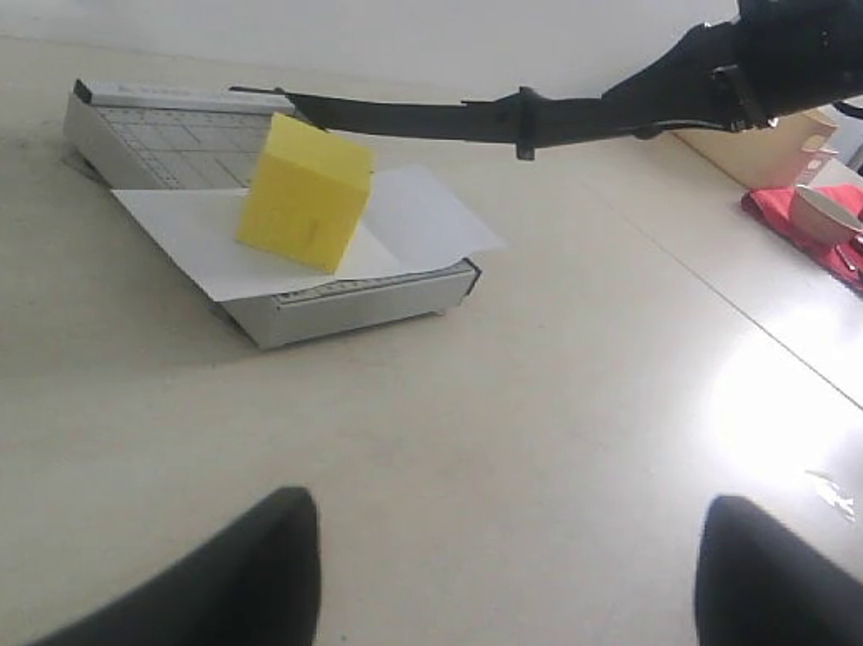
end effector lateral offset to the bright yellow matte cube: left by 107 mm
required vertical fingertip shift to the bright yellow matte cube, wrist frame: up by 7 mm
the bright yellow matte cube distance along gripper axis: 355 mm
